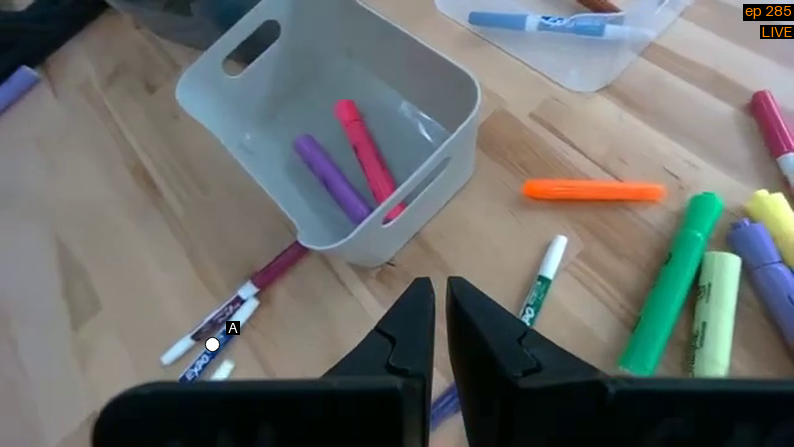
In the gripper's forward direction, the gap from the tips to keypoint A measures 150 millimetres.
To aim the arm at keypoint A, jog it 153 millimetres to the left and 132 millimetres down.
